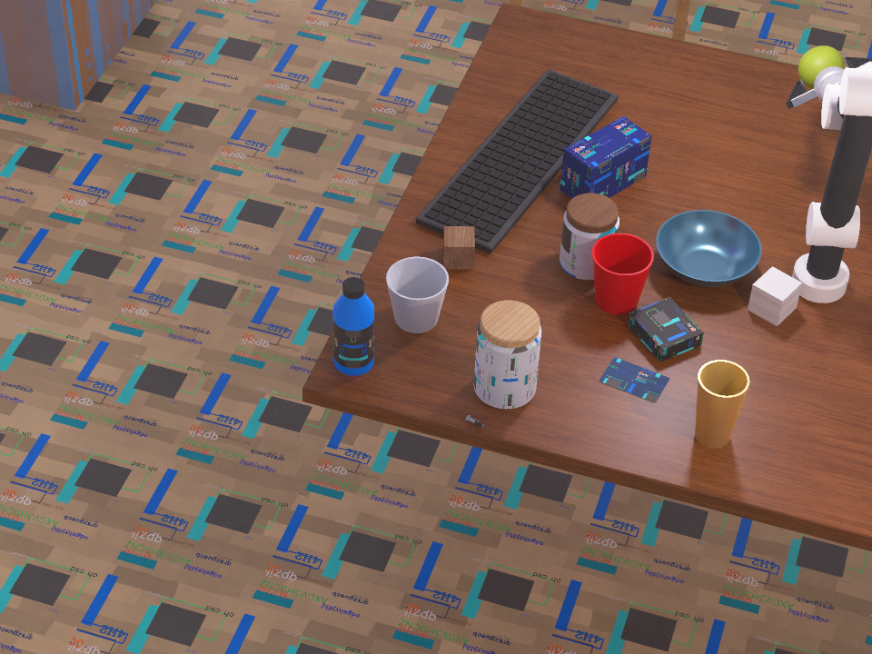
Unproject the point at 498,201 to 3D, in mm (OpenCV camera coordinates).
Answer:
(95, -192, 2871)

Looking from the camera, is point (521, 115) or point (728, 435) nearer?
point (728, 435)

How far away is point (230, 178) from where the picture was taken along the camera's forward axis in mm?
3957

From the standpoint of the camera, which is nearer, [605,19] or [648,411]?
[648,411]

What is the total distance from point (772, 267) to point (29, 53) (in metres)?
1.938

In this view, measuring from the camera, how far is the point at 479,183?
9.515ft

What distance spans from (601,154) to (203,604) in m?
1.031

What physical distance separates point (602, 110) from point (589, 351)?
533 millimetres

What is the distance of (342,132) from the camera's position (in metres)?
4.075

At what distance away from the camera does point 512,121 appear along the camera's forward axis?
3.008m

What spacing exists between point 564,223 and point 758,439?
1.409 feet

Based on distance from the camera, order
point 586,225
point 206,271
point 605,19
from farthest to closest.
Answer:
point 605,19 → point 206,271 → point 586,225

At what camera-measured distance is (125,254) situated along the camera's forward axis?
3.784 metres

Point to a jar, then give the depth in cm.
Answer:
(507,354), 250.8 cm

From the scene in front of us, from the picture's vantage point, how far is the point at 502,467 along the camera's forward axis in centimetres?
341.6

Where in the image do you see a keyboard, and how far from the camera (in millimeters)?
[518, 159], 2943 millimeters

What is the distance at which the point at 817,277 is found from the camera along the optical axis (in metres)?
2.741

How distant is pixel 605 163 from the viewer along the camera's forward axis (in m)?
2.844

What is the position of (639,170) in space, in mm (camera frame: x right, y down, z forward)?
(317, -244, 2922)
